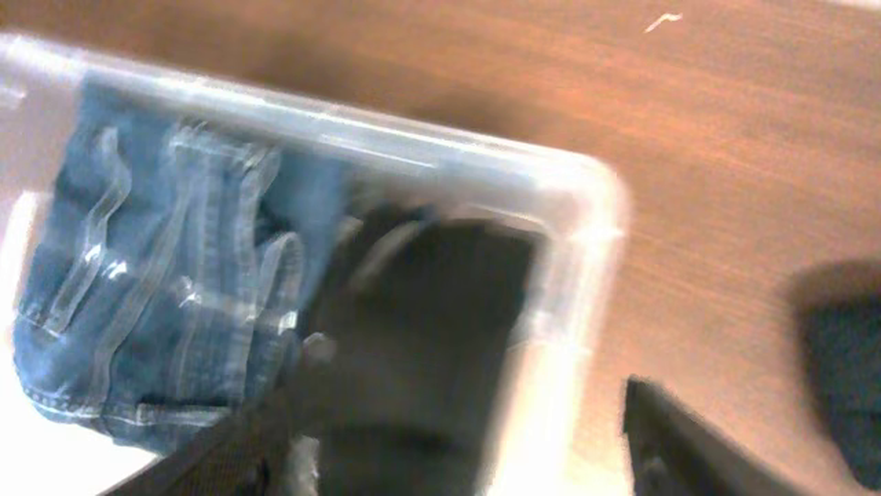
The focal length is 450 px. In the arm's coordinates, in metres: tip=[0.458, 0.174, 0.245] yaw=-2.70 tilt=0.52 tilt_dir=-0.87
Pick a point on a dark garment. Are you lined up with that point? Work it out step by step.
Dark garment: at (843, 324)
Where the gripper would land: (474, 333)
Error right in the image ≈ 0.245 m
Error up in the image ≈ -0.002 m
Image right, in the arm's axes = (cos(yaw), sin(yaw)) = (cos(-2.70), sin(-2.70)) = (-0.904, -0.427)
Image up, in the arm's axes = (-sin(yaw), cos(yaw)) = (0.427, -0.904)
Move = error right × image right + error up × image up = 0.245 × (-0.904, -0.427) + (-0.002) × (0.427, -0.904) = (-0.222, -0.103) m
Target = tip + move = (0.458, 0.174) + (-0.222, -0.103) = (0.236, 0.071) m
Length of the move = √((-0.222)² + (-0.103)²) = 0.245 m
Lined up (within 0.02 m)? 0.245 ≥ 0.02, so no
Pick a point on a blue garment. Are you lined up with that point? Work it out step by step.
Blue garment: at (182, 256)
Where the gripper would land: (474, 333)
Error right in the image ≈ -0.189 m
Error up in the image ≈ 0.041 m
Image right, in the arm's axes = (cos(yaw), sin(yaw)) = (cos(-2.70), sin(-2.70)) = (-0.904, -0.427)
Image up, in the arm's axes = (-sin(yaw), cos(yaw)) = (0.427, -0.904)
Move = error right × image right + error up × image up = -0.189 × (-0.904, -0.427) + 0.041 × (0.427, -0.904) = (0.188, 0.044) m
Target = tip + move = (0.458, 0.174) + (0.188, 0.044) = (0.646, 0.218) m
Length of the move = √(0.188² + 0.044²) = 0.193 m
Lined up (within 0.02 m)? 0.193 ≥ 0.02, so no
